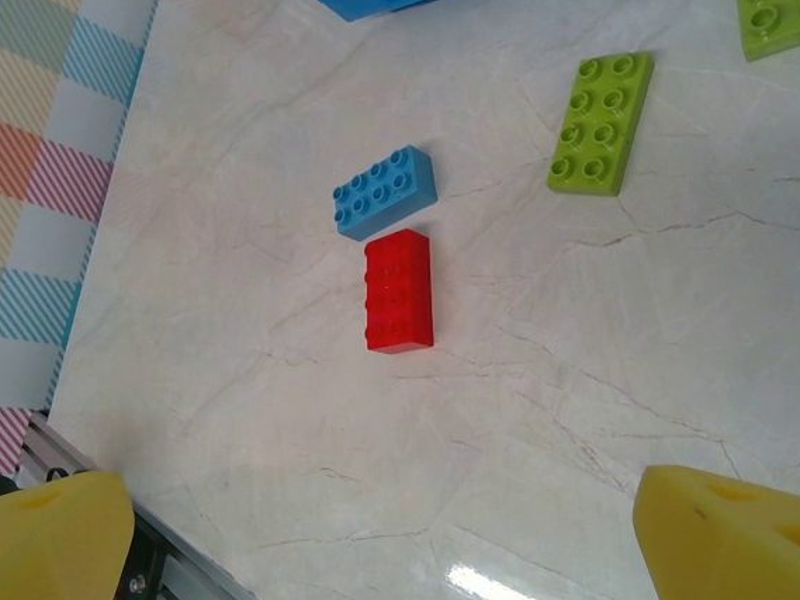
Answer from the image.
Question: When the lime green lego seen at (601, 118) is moved to the glossy red brick seen at (398, 259), does it go right or left in the photo?
Answer: left

Question: Determine whether a 20 inches forward translation of the gripper moves the fingertips beyond the point level with the lime green lego seen at (601, 118). (Y/N)
Answer: Y.

Question: To increase the distance from the lime green lego seen at (601, 118), which vertical direction in the image should the gripper take?
Answer: down

Question: On screen, must the lime green lego seen at (601, 118) move down or up to reach the glossy red brick seen at (398, 259)?
Answer: down

